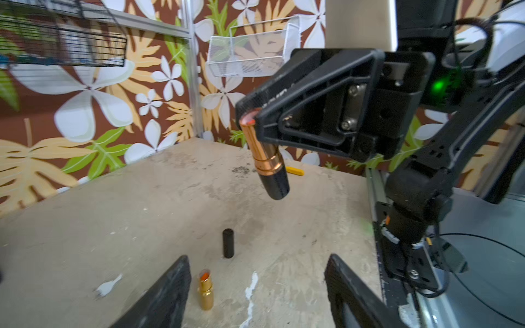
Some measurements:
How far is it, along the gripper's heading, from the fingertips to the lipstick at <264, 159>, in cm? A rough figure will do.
4 centimetres.
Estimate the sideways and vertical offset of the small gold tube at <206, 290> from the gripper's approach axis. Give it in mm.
Left by 70 millimetres and down by 159 millimetres.
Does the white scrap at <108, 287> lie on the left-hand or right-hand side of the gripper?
Left.
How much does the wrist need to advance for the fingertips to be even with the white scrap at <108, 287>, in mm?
102 millimetres.
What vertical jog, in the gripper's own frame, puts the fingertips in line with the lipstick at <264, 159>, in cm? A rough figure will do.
Up by 4 centimetres.
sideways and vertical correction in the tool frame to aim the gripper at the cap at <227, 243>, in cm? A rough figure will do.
Left by 6 centimetres and down by 17 centimetres.
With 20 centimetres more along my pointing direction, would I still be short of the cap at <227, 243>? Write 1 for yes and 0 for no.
0
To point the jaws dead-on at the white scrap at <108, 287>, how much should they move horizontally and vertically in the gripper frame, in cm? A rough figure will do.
Left by 23 centimetres and down by 19 centimetres.
